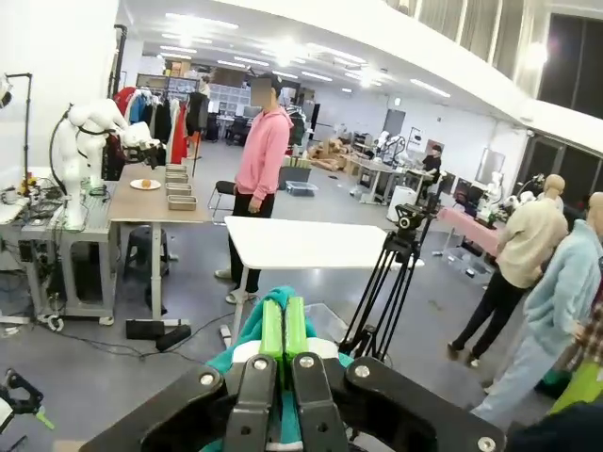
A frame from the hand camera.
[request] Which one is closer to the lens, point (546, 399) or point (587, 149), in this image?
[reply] point (546, 399)
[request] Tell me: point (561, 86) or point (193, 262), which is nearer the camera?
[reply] point (193, 262)
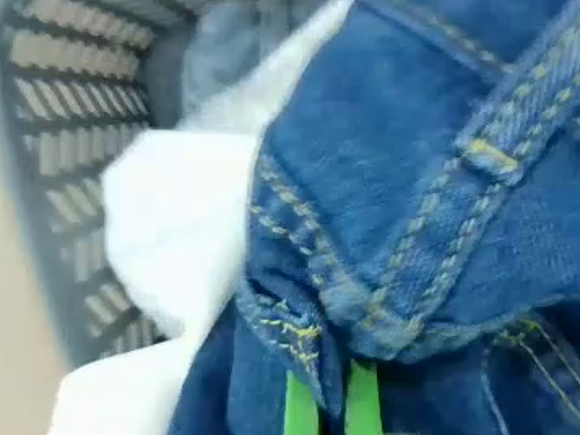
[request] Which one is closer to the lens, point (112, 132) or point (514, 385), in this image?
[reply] point (514, 385)
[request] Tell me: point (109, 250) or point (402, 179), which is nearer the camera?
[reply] point (402, 179)
